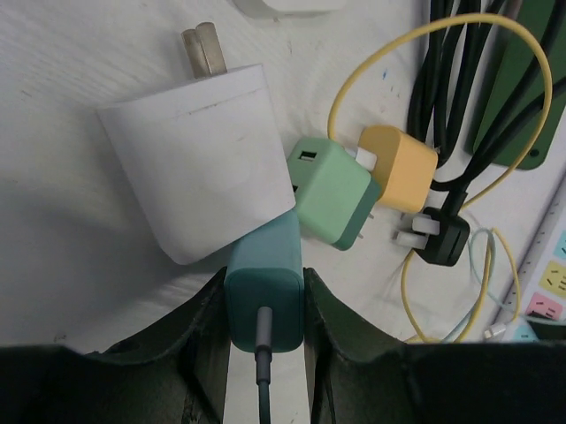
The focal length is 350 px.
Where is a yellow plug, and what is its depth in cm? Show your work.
Location: (398, 167)
Endpoints: (381, 205), (404, 132)
Apparent span = √((404 − 381)² + (205 − 132)²) = 77 px
Physical span ≈ 4.0 cm
Distance = focal length × physical span ÷ apparent span = 350 × 4.0 ÷ 77 = 18.2 cm
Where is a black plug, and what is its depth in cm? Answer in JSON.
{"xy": [441, 237], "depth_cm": 22.5}
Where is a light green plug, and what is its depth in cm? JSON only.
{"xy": [332, 189], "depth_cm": 15.9}
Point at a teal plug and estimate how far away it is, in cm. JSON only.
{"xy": [263, 275], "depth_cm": 11.5}
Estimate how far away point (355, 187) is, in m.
0.17
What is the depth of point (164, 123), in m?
0.11
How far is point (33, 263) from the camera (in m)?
0.12
